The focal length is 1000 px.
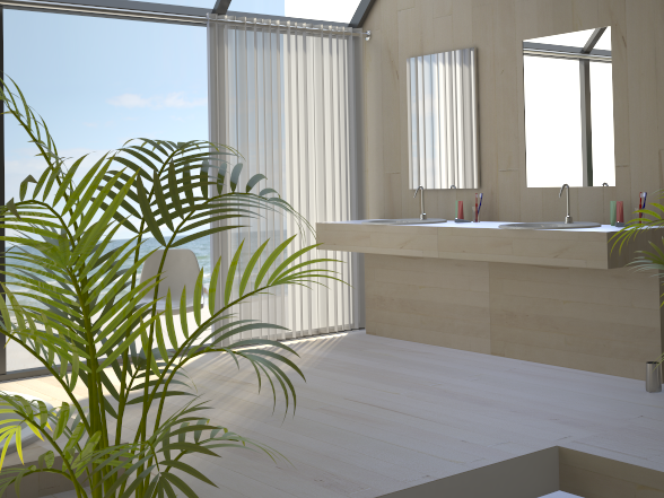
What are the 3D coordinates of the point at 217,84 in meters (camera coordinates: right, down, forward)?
(-0.71, -1.02, 6.21)

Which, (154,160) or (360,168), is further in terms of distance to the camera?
(154,160)

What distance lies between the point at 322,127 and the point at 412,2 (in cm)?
103

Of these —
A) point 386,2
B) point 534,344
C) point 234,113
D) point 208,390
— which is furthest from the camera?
point 386,2

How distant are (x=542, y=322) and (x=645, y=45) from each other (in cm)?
162

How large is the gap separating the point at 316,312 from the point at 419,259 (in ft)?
2.68

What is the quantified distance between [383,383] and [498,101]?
1.86 metres

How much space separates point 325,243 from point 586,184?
1.85 m

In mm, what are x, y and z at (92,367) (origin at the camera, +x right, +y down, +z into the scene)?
(-457, 223, 1998)

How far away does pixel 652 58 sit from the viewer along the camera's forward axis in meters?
4.99

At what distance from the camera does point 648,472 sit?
357 centimetres

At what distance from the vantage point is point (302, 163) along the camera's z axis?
665 cm

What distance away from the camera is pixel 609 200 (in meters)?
5.29

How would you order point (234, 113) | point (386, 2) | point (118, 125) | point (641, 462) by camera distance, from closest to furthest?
point (641, 462) < point (234, 113) < point (386, 2) < point (118, 125)

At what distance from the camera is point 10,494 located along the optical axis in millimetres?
3524

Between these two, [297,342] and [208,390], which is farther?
[297,342]

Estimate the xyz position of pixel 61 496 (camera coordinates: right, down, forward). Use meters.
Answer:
(-0.91, 0.83, 3.58)

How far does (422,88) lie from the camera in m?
6.43

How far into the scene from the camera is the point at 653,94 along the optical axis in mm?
4998

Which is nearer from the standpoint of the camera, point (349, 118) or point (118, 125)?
point (349, 118)

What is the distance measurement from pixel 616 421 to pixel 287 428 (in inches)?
54.8

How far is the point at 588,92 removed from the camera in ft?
17.5

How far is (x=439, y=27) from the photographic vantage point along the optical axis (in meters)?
6.29
